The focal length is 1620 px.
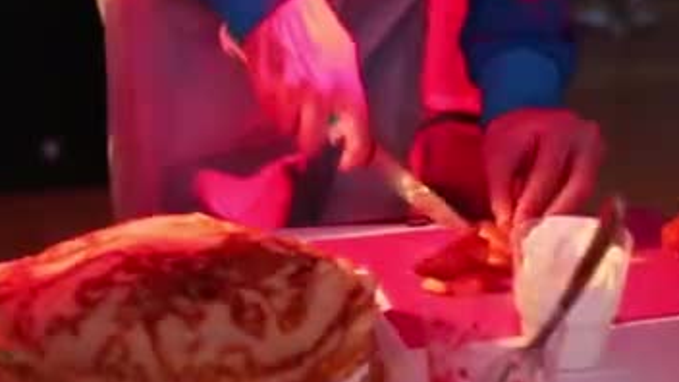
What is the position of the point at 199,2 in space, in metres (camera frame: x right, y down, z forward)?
(-0.13, -0.17, 1.47)

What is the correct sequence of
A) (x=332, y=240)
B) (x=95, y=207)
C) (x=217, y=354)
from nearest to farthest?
1. (x=217, y=354)
2. (x=332, y=240)
3. (x=95, y=207)

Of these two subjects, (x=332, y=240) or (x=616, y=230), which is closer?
(x=616, y=230)

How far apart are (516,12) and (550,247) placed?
36cm

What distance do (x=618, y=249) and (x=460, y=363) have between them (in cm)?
20

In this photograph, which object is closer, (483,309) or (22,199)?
(483,309)

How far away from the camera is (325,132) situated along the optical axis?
1.29 m

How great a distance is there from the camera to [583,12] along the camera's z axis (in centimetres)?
423

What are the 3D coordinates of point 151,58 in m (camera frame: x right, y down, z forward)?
(-0.17, -0.12, 1.49)

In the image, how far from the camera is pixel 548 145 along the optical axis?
1.31 metres

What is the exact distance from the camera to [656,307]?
1175 mm

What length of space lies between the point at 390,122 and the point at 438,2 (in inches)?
5.5

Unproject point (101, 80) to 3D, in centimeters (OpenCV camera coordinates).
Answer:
(-48, -22, 333)

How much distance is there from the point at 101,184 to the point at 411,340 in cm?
226

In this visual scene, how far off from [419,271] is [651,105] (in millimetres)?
2569

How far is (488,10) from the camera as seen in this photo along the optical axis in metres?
1.43

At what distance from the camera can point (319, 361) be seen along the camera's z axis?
36.1 inches

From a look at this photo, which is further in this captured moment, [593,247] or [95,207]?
[95,207]

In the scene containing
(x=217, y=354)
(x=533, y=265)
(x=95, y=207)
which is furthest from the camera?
(x=95, y=207)

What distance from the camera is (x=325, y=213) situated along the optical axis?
1.55 meters

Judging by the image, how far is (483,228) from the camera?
4.15ft

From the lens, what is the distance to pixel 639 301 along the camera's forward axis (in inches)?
46.6

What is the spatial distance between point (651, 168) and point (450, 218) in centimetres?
212
